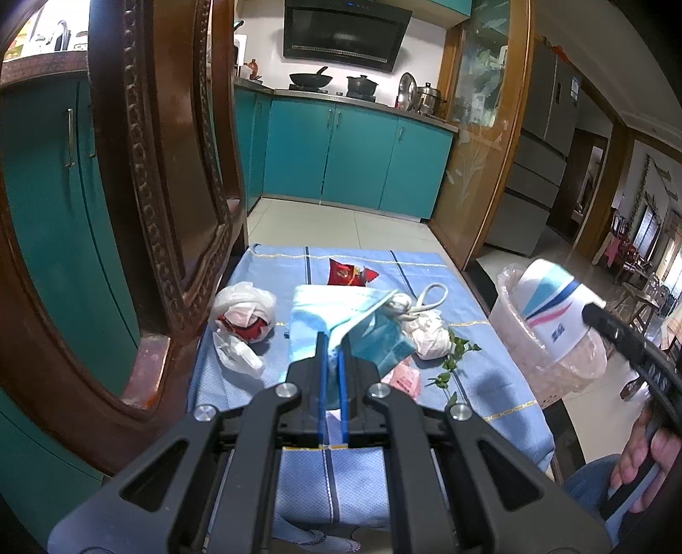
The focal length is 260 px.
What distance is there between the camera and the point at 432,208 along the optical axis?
72.51 inches

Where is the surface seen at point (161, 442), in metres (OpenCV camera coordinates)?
(-0.044, 0.043, 0.047)

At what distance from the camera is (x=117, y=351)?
45.9 centimetres

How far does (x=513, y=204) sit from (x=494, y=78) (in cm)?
92.1

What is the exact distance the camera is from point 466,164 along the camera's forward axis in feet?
4.826

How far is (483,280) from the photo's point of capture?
4.578ft

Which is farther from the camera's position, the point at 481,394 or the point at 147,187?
the point at 481,394

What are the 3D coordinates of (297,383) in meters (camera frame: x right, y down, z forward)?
(-0.011, 0.035, 0.081)

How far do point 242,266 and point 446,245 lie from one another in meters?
1.638

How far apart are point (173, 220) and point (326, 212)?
168.3cm

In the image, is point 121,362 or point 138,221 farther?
point 121,362

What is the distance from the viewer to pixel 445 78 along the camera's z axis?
1.539 meters

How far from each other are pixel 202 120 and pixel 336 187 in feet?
5.458

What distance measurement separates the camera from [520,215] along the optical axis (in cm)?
156.5

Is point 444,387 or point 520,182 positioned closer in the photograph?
point 444,387

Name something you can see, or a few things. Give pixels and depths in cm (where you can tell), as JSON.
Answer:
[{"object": "basket", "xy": [516, 340], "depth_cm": 32.2}, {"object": "mask", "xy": [341, 323], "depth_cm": 12.5}, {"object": "cup", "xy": [553, 307]}, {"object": "chair", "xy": [161, 170], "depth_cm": 15.8}, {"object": "cloth", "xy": [489, 383], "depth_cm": 29.5}]

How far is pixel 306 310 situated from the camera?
13.6 cm

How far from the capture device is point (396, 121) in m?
1.507
